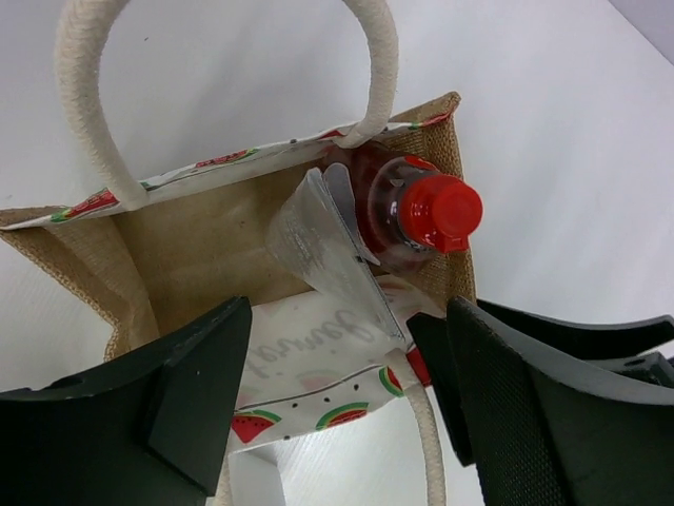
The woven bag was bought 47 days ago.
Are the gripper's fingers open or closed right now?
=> The gripper is open, with a clear gap between its two black fingers.
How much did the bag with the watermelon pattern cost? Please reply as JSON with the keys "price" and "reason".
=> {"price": null, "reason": "The photo doesn't show what the bag cost."}
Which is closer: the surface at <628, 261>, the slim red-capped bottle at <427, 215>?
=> The slim red-capped bottle at <427, 215> sits closer.
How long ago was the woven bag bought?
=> 47 days ago
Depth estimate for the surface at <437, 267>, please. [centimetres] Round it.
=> Close to 24 cm.
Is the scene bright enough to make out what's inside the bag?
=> Yes, the light is good enough to see the bag's contents, though its inside is a bit shadowed.
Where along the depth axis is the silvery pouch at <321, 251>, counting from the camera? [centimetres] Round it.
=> About 18 cm from the camera.
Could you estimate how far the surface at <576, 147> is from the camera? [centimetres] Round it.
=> It's 41 cm away.
